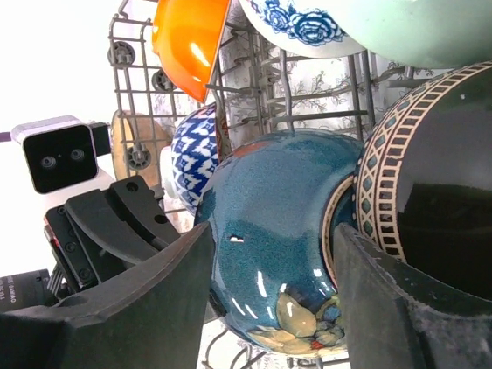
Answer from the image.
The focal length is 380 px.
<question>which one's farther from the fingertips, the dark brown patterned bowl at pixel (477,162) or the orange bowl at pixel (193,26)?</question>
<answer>The orange bowl.</answer>
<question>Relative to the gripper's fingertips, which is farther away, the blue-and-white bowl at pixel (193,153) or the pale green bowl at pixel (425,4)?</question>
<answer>The blue-and-white bowl.</answer>
